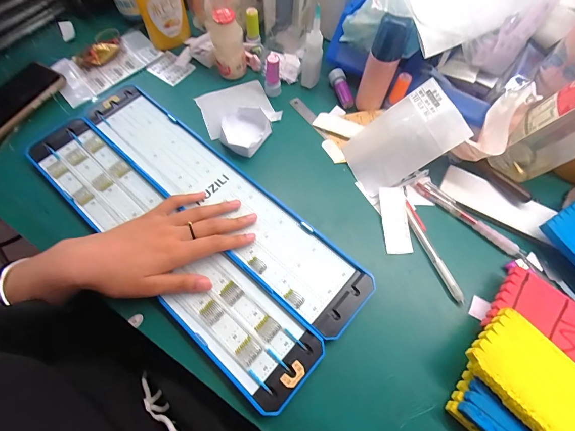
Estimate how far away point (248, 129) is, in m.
0.427
